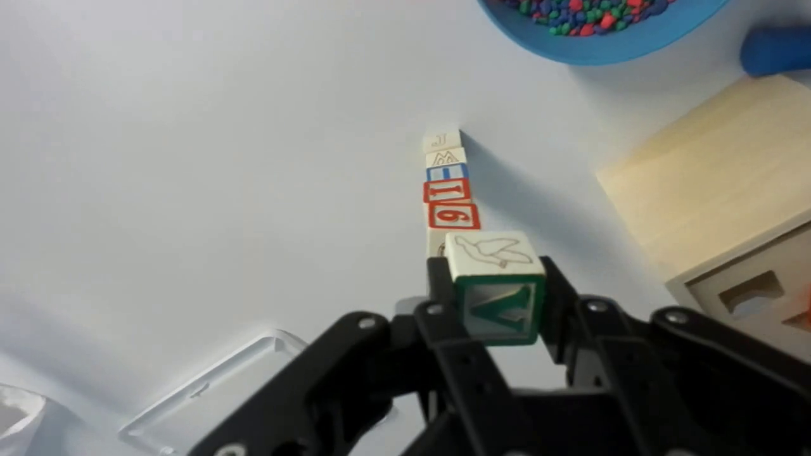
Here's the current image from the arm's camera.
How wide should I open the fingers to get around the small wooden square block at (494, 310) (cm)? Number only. 3
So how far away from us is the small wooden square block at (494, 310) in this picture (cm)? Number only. 15
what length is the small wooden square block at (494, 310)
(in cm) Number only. 4
